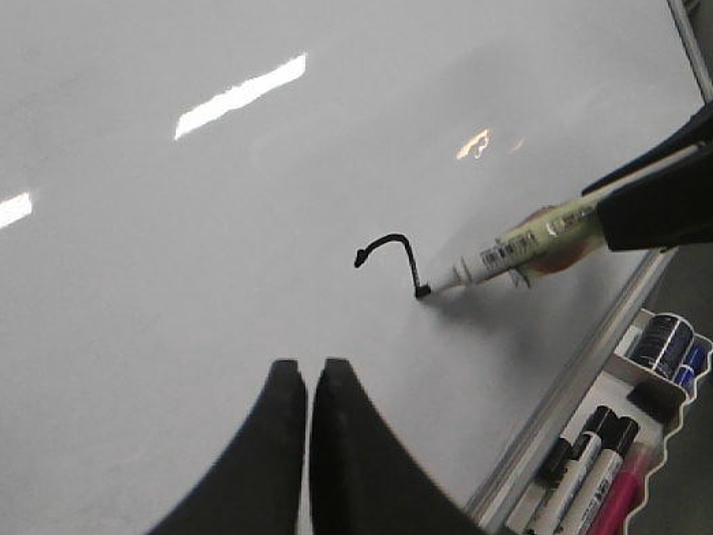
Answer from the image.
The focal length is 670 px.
Query: To get the tool pointing straight at the marker at pixel (x=604, y=470), which way do I go and by how much? Round it. Use a full sentence.
Result: Relative to where the gripper currently aims, the marker at pixel (x=604, y=470) lies 21 cm to the right and 26 cm down.
Query: The gripper needs to line up with the bare glossy whiteboard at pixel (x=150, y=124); what side-to-side move does that take? Round it. Use a full sentence.
Result: For the fingers to line up with the bare glossy whiteboard, the hand should shift 5 cm to the left.
Query: how far is the marker at pixel (x=604, y=470) in front of gripper along the direction its pointing
Round it. Use a full sentence.
Result: Along the gripper's pointing direction, the marker at pixel (x=604, y=470) lies ahead of the fingertips by 29 cm.
Query: Would you say the end effector should go up or down, in its camera view, to point directly at the bare glossy whiteboard? Use a full sentence.
Result: In my own camera frame, to point at the bare glossy whiteboard I have to go up.
Query: What is the depth gap between the gripper fingertips and the bare glossy whiteboard, along the approach direction only? Round it. Use a full sentence.
Result: Along where the gripper points, the separation between its tips and the bare glossy whiteboard is 12 cm.
